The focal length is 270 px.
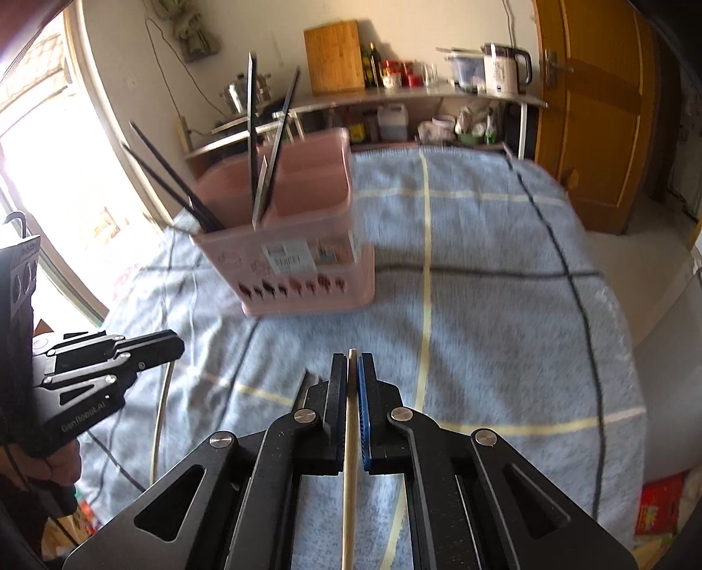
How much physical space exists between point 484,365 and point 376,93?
4.122 feet

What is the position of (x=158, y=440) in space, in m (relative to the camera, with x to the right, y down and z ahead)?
(-0.201, 0.154, 0.200)

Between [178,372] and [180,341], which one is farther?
[178,372]

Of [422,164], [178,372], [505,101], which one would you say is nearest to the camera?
[178,372]

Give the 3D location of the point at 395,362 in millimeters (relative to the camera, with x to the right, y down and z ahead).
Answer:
(38, 56, 214)

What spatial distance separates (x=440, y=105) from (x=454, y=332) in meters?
1.509

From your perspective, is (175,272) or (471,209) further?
(175,272)

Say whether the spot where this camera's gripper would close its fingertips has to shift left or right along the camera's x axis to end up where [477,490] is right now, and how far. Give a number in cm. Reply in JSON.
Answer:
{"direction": "right", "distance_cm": 3.5}

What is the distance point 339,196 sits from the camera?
8.44 inches

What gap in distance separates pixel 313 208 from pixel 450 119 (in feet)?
4.642

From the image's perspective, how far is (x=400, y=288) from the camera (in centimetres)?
26.1

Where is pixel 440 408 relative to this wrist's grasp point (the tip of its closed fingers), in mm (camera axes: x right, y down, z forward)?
(67, 49, 51)

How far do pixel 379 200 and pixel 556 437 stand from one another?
35.6 cm

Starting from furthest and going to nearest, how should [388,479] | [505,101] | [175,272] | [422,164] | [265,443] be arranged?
[505,101]
[422,164]
[175,272]
[388,479]
[265,443]

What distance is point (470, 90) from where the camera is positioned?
0.824 m

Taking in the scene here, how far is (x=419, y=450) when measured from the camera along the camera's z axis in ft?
0.204

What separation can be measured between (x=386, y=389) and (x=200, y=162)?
176.3 cm

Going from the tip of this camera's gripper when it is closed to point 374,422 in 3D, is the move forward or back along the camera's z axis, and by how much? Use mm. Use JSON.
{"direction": "back", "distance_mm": 52}

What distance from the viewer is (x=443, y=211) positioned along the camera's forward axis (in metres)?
0.327

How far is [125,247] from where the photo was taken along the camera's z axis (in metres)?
2.369

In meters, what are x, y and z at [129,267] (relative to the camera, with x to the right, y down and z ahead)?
(-2.158, -0.266, 1.991)

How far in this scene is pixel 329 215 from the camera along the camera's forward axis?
183mm

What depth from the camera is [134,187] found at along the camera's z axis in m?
1.020

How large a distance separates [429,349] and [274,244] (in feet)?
0.497

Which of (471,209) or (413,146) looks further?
(413,146)

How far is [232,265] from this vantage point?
0.750 feet

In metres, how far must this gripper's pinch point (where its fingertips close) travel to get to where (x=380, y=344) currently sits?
0.102
